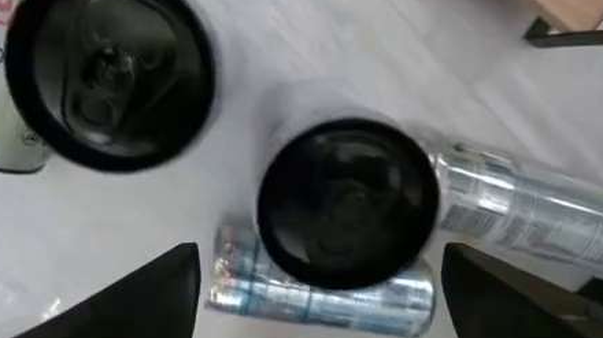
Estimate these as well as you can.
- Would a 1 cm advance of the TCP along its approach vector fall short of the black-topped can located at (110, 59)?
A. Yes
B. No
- A
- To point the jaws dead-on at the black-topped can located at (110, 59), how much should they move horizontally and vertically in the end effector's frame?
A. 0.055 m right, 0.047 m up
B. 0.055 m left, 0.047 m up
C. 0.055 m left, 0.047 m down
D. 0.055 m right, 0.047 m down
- B
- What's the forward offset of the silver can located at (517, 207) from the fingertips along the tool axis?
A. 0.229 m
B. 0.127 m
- B
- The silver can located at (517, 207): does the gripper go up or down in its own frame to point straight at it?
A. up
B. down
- B
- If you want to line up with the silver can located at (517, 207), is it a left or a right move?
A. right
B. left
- A
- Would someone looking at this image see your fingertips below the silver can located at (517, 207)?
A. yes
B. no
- A
